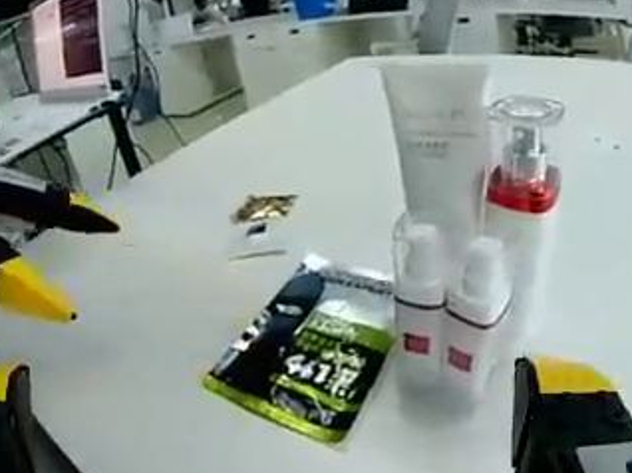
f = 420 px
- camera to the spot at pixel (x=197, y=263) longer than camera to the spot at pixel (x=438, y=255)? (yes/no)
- yes
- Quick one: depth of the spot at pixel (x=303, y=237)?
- Looks like 436 millimetres.
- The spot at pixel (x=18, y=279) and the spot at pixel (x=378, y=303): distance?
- Around 254 millimetres.
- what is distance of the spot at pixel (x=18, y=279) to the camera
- Its depth is about 185 millimetres.
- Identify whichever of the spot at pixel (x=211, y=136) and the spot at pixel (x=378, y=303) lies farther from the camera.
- The spot at pixel (x=211, y=136), it's more distant.
